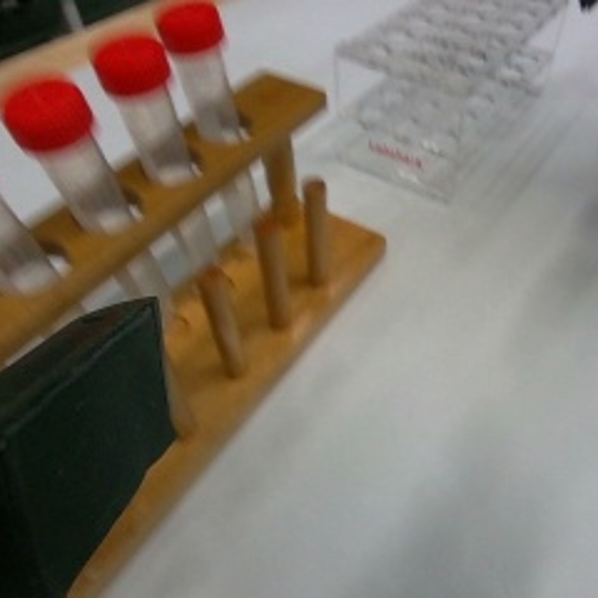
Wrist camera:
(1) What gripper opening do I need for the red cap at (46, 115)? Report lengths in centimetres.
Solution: 2.0cm
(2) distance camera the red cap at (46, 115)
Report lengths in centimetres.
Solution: 13.5cm
